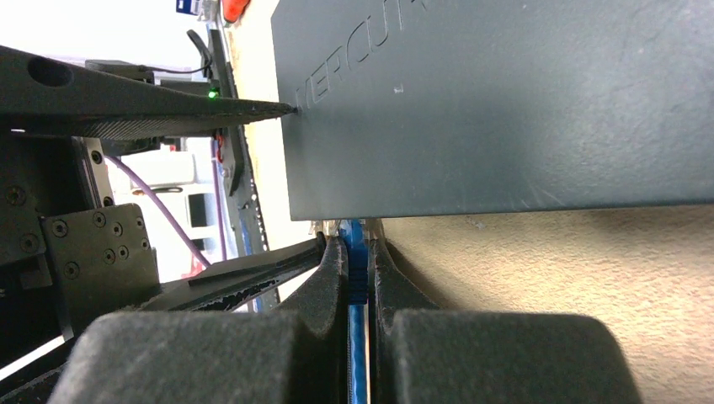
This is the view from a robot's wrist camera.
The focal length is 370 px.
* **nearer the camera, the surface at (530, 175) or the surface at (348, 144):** The surface at (530, 175)
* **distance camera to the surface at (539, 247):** 8.8 centimeters
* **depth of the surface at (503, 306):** 9.9 centimeters
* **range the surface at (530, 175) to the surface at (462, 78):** 2.4 centimeters
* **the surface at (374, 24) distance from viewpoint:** 9.5 centimeters
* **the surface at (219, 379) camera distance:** 3.1 centimeters
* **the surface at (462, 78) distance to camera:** 7.1 centimeters
